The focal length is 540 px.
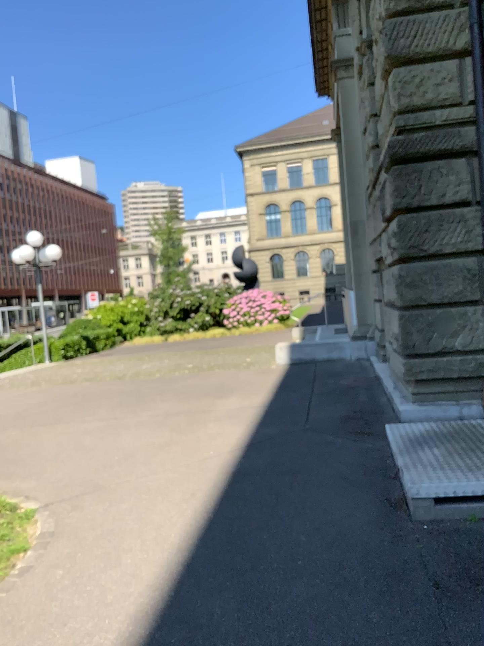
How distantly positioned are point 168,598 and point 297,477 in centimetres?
171

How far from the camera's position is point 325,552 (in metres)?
3.14

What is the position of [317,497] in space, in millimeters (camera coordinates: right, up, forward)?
(551, -1301, 3906)

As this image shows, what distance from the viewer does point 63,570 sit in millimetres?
3232

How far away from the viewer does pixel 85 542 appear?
3555 mm

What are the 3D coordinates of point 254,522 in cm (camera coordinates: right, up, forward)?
(9, -137, 362)

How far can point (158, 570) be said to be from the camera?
10.3 feet

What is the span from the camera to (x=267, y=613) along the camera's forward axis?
2.64 meters

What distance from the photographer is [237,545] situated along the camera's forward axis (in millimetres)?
3342

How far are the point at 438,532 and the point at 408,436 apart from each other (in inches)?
42.6

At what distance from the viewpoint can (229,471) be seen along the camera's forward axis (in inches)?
181

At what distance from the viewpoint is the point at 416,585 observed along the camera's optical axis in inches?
107

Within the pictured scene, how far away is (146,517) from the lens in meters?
3.87

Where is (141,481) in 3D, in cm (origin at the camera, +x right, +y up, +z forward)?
(-83, -138, 452)
